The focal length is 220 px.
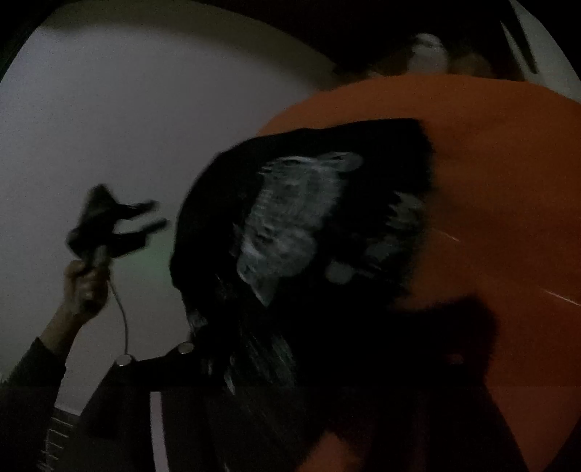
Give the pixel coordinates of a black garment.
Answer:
[320,174]

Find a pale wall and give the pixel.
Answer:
[127, 109]

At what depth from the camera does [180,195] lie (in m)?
0.598

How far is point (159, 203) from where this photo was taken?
57.4 centimetres

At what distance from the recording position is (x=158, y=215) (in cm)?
58.0

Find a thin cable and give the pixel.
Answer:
(124, 316)

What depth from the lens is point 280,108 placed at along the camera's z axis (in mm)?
665
